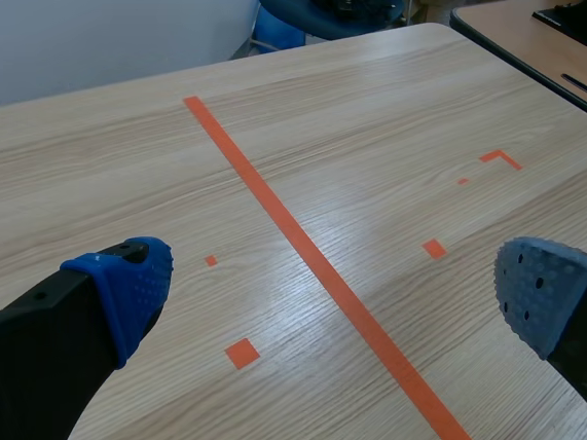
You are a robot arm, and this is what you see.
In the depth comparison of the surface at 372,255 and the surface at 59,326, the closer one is the surface at 59,326.
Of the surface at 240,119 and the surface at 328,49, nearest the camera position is the surface at 240,119.
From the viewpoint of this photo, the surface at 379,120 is 20.7 in away.
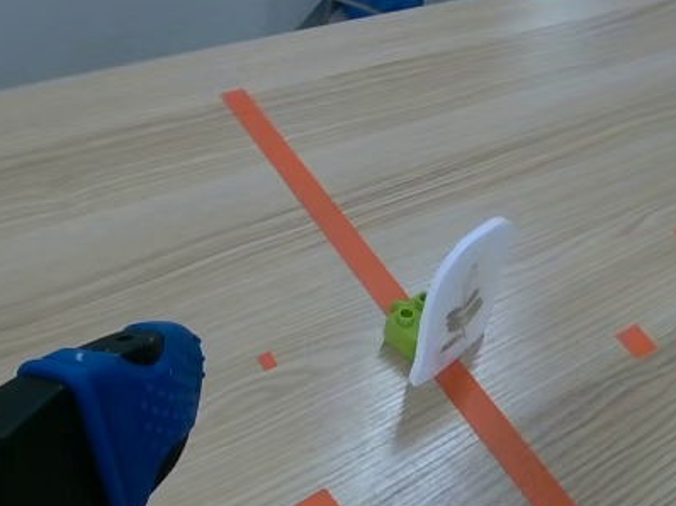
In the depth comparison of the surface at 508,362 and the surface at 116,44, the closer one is the surface at 508,362.
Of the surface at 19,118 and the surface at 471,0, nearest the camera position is the surface at 19,118.
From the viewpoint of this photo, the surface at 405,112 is 20.5 in away.
